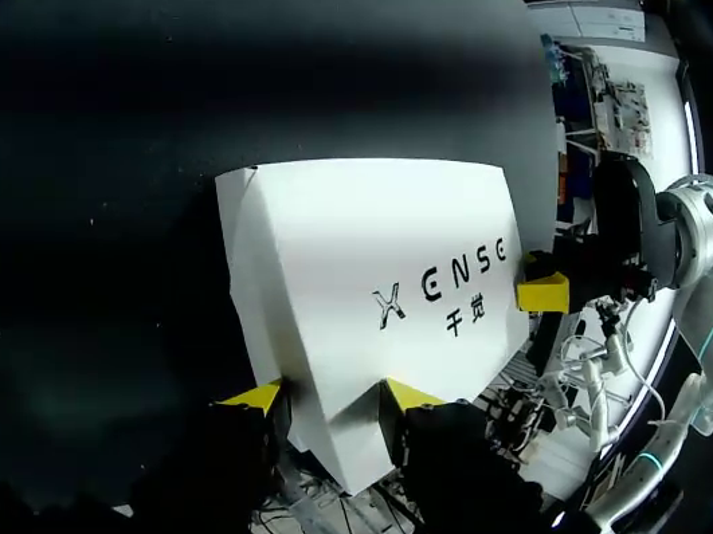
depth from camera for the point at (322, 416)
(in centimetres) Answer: 9.7 centimetres
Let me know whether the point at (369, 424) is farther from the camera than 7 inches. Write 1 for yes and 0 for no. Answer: 0
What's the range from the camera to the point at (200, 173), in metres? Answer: 0.107 metres
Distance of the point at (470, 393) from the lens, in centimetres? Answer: 15.4 centimetres
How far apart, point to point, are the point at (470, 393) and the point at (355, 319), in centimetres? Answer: 10.5 centimetres
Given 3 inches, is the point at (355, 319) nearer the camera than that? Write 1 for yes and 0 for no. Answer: 0
